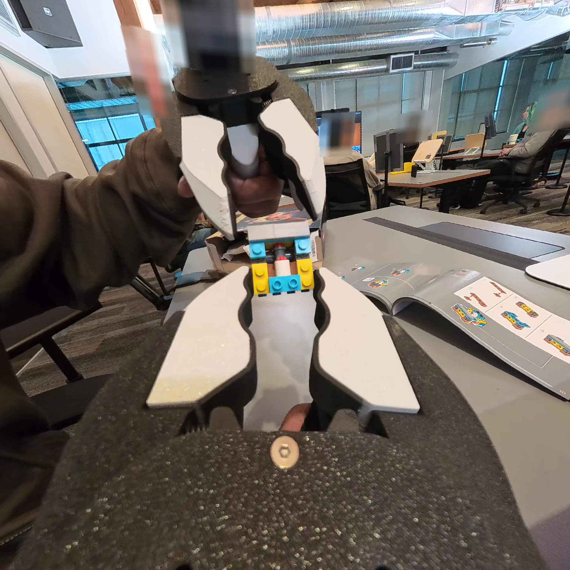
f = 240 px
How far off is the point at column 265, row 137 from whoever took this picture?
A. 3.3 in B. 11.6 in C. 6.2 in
C.
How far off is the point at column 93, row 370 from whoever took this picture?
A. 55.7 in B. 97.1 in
A.
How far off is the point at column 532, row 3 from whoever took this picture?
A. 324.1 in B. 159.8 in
B.
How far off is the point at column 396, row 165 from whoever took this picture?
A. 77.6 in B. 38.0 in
A.
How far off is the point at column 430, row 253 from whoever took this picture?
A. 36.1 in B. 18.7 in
B.
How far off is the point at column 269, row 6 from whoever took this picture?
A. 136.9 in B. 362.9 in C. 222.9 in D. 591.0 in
A.
